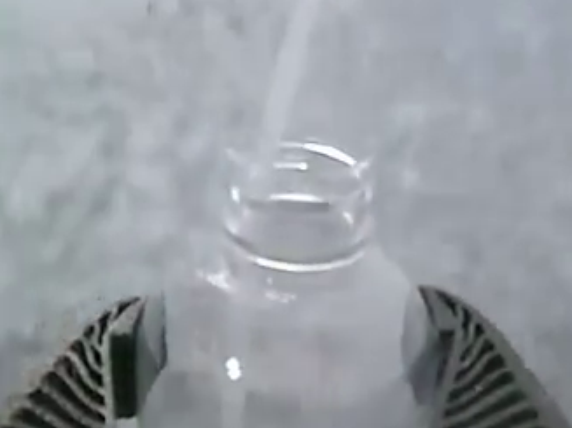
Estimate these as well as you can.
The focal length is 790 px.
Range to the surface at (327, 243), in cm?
I'd say 24.8 cm.

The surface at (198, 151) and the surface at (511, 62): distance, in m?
It's about 0.153 m.

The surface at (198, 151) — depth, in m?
Looks like 0.280 m.

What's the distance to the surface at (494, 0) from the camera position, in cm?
I'd say 37.1 cm.

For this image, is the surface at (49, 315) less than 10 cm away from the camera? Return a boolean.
false

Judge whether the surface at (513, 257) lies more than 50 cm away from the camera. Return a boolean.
false

